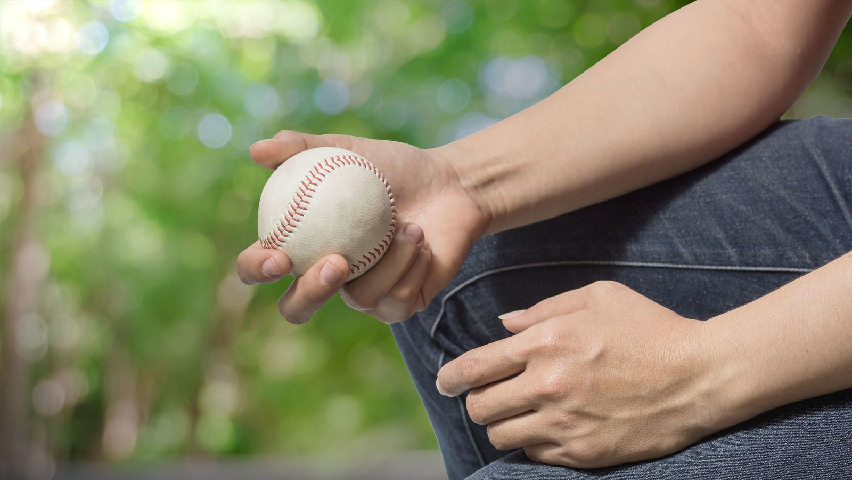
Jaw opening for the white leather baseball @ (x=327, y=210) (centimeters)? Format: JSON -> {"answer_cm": 7.3}
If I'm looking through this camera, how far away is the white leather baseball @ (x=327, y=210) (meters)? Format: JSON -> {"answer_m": 0.504}
